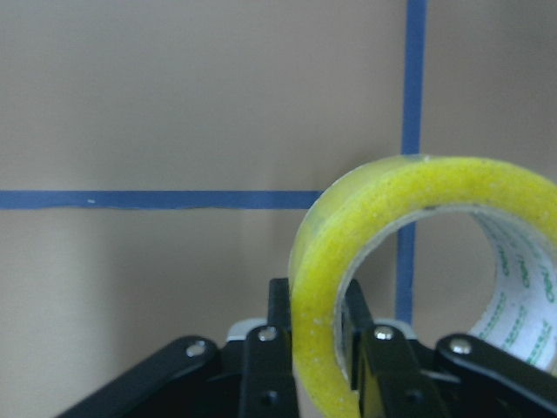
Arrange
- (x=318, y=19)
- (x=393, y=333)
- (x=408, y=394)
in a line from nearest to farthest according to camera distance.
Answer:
(x=408, y=394), (x=393, y=333), (x=318, y=19)

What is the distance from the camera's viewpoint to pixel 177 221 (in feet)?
0.617

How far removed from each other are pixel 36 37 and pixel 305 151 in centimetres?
12.6

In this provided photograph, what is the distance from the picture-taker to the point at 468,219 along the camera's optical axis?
0.193m

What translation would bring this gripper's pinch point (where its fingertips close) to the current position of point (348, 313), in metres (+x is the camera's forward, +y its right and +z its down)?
(-0.028, 0.009, -0.005)

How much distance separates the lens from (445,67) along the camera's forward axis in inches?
7.26

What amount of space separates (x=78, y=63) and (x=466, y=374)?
0.608 ft

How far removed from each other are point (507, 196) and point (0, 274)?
0.214m

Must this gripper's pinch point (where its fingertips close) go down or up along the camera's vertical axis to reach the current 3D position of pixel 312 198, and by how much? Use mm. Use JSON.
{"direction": "up", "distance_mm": 43}

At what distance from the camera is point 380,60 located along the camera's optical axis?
18.3 cm

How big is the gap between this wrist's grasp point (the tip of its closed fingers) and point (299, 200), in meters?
0.052

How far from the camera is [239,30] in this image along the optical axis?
0.582 feet

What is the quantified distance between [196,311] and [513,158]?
16.6cm

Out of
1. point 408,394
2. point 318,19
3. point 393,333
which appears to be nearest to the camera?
point 408,394

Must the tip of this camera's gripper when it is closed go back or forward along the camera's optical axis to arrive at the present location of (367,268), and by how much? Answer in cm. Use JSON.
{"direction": "forward", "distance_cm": 3.5}

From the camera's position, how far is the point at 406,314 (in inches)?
7.76

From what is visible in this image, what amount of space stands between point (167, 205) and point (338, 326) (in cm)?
9.7

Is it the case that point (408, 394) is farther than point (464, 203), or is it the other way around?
point (464, 203)

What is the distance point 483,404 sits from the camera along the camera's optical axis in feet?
0.312

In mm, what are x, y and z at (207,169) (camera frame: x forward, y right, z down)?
(185, -35, -17)

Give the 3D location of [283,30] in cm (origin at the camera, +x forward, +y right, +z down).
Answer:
(17.8, -0.1, -7.7)

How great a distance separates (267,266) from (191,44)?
105 millimetres

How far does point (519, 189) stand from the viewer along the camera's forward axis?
12.9cm

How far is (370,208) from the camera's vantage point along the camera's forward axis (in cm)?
12.8

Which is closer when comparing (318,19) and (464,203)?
(464,203)

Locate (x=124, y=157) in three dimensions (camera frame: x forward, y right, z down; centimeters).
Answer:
(18.3, -7.2, -2.3)

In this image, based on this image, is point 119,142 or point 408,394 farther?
point 119,142
